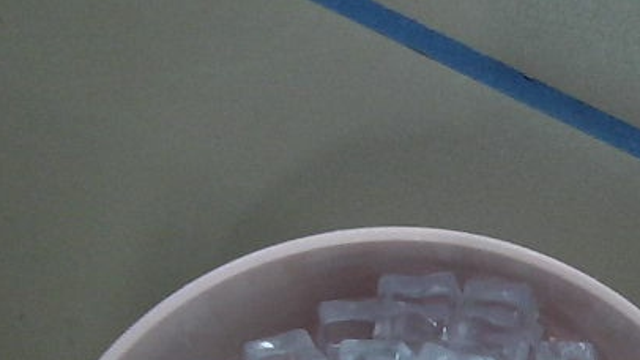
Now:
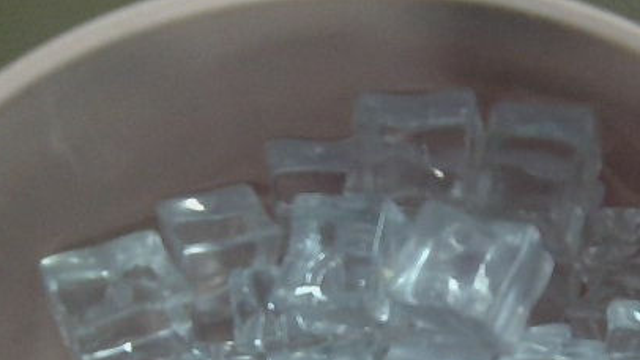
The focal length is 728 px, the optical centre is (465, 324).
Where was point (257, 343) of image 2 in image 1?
out of view
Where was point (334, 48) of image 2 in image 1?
[370, 258]
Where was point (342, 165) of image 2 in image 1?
[370, 316]
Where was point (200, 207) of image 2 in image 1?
[271, 345]
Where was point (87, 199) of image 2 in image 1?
[206, 345]
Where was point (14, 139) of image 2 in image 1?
[184, 318]
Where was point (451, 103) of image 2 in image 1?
[440, 281]
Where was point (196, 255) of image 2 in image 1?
out of view
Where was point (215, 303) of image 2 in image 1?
out of view
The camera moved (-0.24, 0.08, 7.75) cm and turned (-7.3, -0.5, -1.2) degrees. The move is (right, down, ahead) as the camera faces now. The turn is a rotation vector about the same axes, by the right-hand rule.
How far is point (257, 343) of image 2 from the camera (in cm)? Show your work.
Same point in image 1: out of view, so can't triangulate
Estimated depth ≈ 15.4 cm
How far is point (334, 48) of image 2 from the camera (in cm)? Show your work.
Same point in image 1: (370, 258)
Lens distortion: small
Without the rotation = (370, 258) rotated by (7.3, 0.5, 1.2) degrees = (377, 161)
Parallax in y = 161 − 48 = 113 px
Pixels from centre = 161 − 324 = -163 px
Depth = (focal length × move down − pixels from centre × move ahead) ÷ parallax = (728 × 0.08 − (-163) × 7.75) ÷ 113 = (58.24 − (-1263.25)) ÷ 113 = 1321.49 ÷ 113 = 11.7 cm
